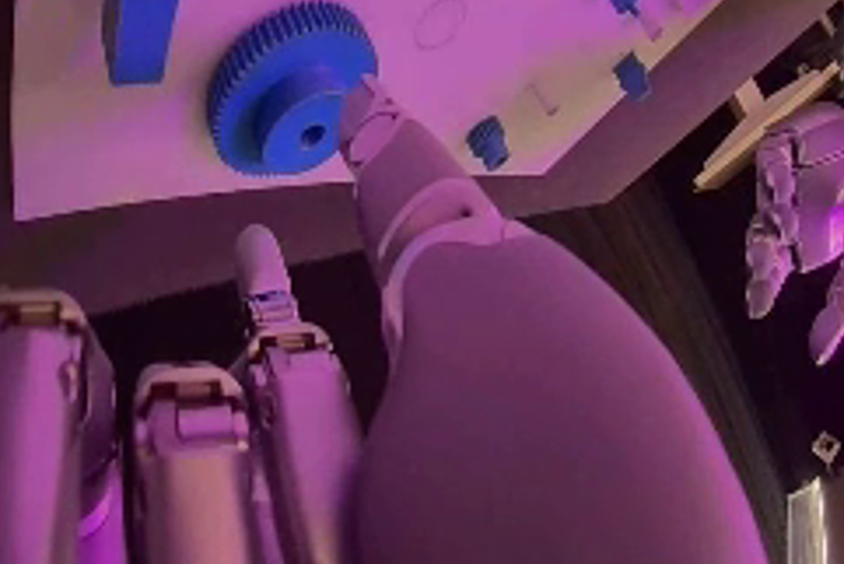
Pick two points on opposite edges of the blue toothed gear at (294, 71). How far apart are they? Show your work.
Real size ≈ 5.3 cm
Edge pixels: (244, 172), (327, 5)
Size in pixels = √((327 − 244)² + (172 − 5)²) = 186 px
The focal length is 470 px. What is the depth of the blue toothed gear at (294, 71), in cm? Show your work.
Depth = focal length × real size / size in pixels = 470 × 5.3 / 186 = 13.4 cm
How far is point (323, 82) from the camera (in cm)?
13.6
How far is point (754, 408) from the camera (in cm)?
197.9
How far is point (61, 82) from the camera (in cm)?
10.1
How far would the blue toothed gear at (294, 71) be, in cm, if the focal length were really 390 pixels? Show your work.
Depth = focal length × real size / size in pixels = 390 × 5.3 / 186 = 11.1 cm
